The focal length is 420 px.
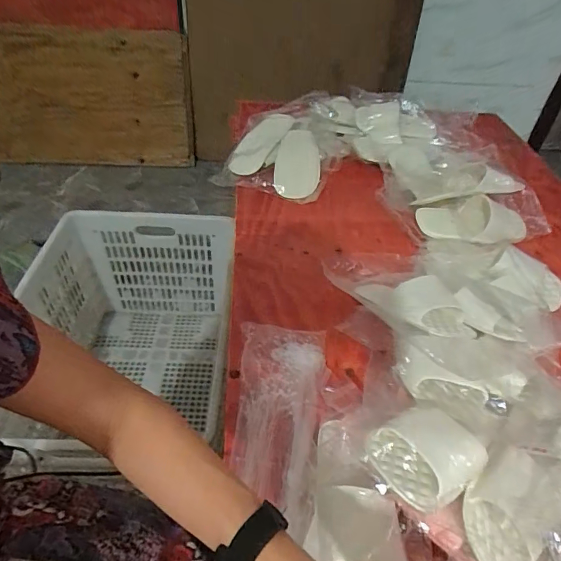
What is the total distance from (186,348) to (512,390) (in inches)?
38.39

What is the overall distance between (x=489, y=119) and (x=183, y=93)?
1.41 metres

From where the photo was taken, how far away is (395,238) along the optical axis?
2.924 ft

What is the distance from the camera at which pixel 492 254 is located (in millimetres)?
850

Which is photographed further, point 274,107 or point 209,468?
point 274,107

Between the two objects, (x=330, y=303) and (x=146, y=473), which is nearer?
(x=146, y=473)

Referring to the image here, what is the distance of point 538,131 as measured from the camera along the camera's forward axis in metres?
2.22

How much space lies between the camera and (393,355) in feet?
1.98

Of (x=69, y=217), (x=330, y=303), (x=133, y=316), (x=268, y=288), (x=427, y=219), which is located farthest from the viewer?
(x=133, y=316)

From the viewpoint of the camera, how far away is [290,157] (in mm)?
1070

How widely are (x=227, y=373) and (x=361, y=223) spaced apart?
19.07 inches

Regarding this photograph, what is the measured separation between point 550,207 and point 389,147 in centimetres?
44.6

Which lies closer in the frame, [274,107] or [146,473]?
[146,473]

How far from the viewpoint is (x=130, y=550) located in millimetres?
469

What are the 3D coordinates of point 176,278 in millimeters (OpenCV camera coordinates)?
(-329, -8, 1324)

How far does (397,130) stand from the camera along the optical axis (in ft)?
3.63

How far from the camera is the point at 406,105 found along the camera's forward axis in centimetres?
108.1

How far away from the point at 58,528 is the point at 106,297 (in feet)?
3.35

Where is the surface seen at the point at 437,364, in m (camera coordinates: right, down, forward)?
(0.201, 0.108, 0.536)

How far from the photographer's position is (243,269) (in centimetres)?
83.9

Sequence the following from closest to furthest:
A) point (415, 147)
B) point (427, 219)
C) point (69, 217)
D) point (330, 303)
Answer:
point (330, 303)
point (427, 219)
point (415, 147)
point (69, 217)

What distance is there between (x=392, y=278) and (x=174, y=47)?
5.700 feet

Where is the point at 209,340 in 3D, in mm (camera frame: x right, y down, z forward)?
(-228, 194, 1356)
